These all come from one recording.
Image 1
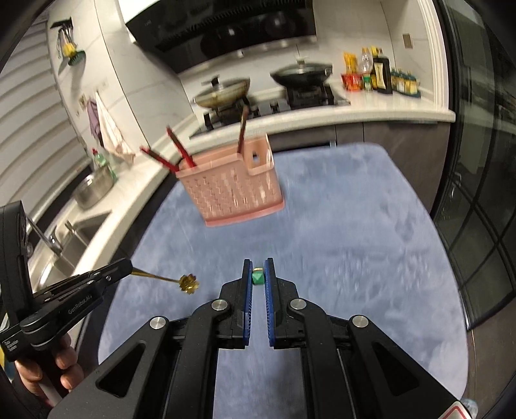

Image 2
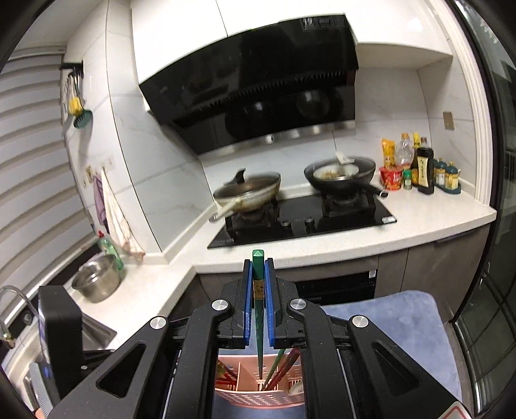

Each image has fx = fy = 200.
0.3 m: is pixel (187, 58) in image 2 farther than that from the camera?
yes
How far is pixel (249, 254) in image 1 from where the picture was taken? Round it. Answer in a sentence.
It's about 0.37 m away.
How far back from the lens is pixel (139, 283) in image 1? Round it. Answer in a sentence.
That's 0.38 m.
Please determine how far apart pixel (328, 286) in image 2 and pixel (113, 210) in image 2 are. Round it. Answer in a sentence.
It's about 0.91 m.
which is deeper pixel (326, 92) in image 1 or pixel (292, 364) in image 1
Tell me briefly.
Probably pixel (326, 92) in image 1.
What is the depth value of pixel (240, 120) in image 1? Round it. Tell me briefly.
Around 0.85 m.
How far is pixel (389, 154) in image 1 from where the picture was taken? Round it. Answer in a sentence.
It's roughly 0.73 m from the lens.
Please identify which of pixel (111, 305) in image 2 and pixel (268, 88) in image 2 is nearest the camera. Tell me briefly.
Should be pixel (111, 305) in image 2.
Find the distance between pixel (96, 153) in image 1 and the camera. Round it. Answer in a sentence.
It's roughly 0.80 m from the lens.
